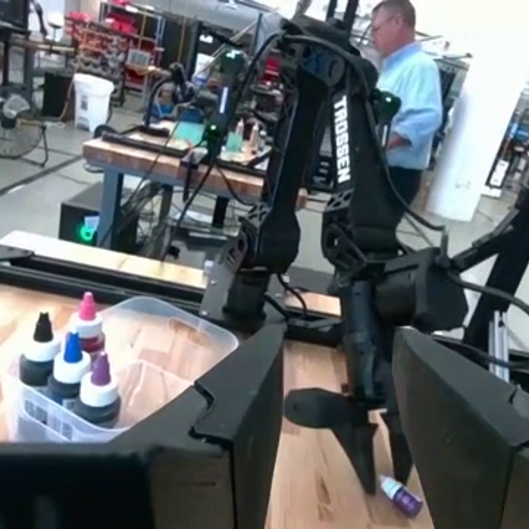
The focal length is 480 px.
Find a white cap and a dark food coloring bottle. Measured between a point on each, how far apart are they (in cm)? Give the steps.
White cap: pixel (68, 372), depth ≈ 38.2 cm
Dark food coloring bottle: pixel (97, 409), depth ≈ 36.4 cm
Gap in the image plane ≈ 4.0 cm
Depth gap = 38.2 - 36.4 = 1.8 cm
Straight-line distance = sqrt(gap in the image plane^2 + depth gap^2) = sqrt(4.0^2 + 1.8^2) = 4.4 cm
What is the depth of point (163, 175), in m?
1.69
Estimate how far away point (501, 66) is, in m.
3.95
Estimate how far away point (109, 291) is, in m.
0.69
